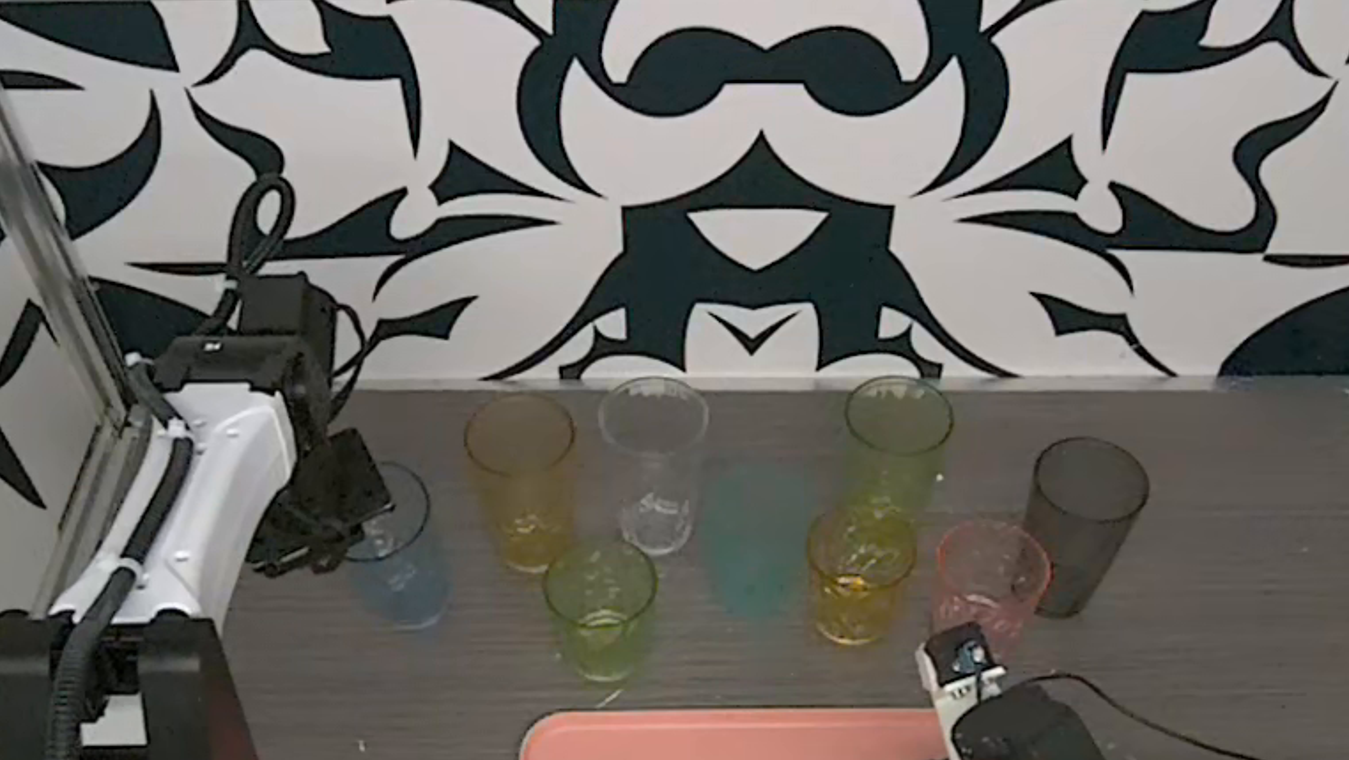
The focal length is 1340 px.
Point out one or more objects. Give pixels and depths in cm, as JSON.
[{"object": "clear glass", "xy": [652, 429], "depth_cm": 103.8}, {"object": "orange translucent glass", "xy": [523, 440], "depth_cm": 101.6}, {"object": "tall green glass", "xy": [896, 422], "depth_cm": 104.6}, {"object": "short green glass", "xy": [601, 590], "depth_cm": 106.4}, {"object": "yellow glass", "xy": [857, 557], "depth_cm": 105.1}, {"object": "dark grey glass", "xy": [1086, 493], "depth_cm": 99.3}]
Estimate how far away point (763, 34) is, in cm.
102.5
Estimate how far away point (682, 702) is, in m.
1.023
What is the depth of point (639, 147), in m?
1.098
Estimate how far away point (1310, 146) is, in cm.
110.1
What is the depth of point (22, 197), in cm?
109.5
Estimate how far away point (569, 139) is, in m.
1.092
